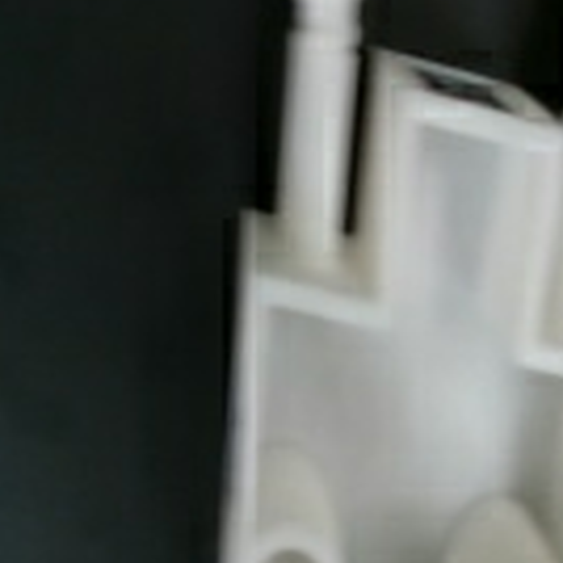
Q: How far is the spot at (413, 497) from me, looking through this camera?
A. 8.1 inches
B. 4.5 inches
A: A. 8.1 inches
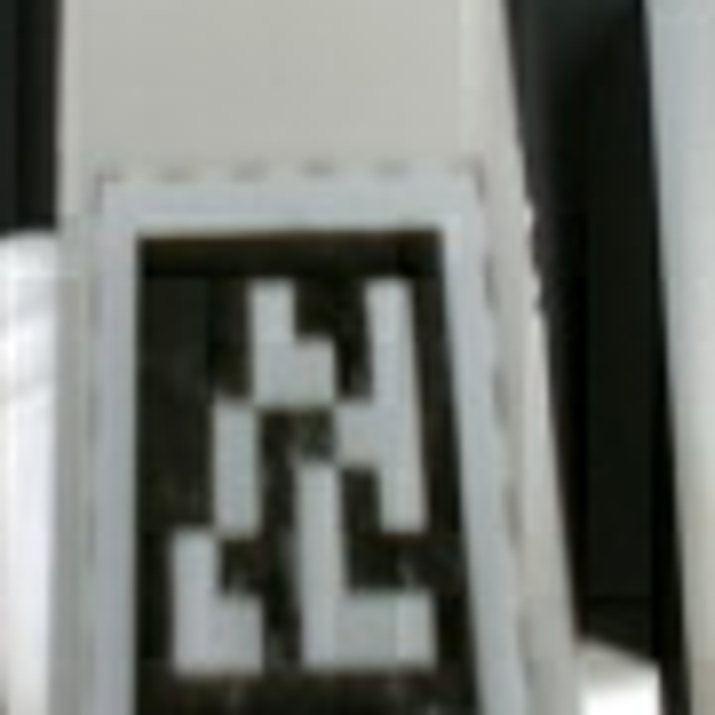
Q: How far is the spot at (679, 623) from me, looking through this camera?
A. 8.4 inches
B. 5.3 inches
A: A. 8.4 inches
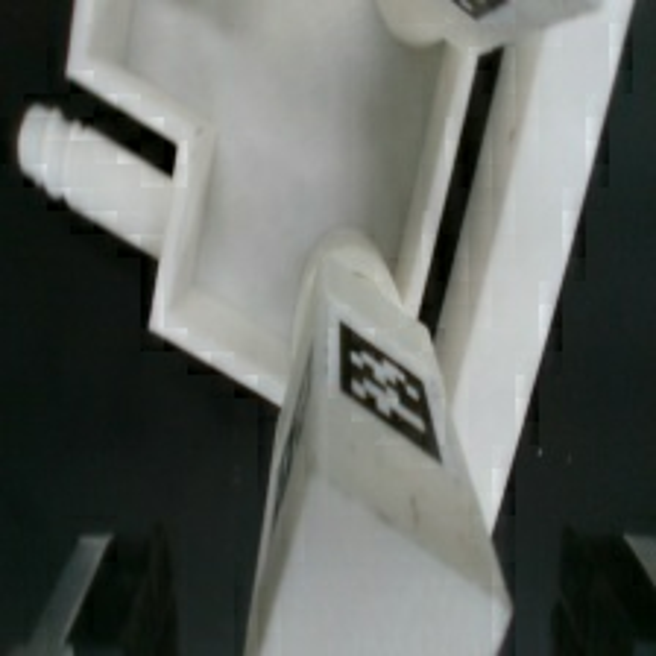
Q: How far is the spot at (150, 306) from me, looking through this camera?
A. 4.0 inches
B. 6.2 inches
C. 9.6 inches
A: B. 6.2 inches
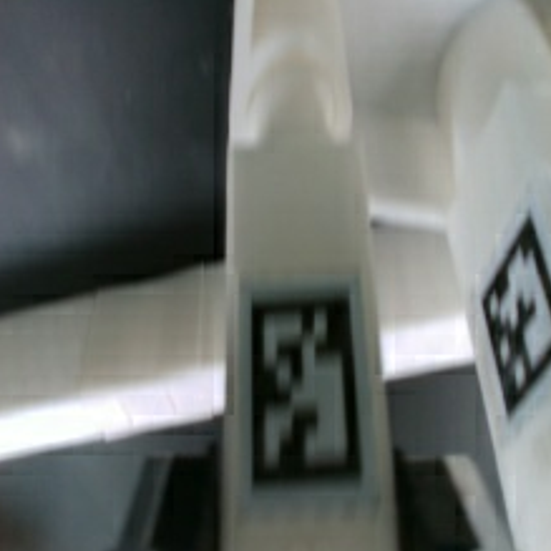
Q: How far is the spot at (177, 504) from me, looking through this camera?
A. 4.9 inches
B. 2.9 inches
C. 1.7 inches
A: B. 2.9 inches
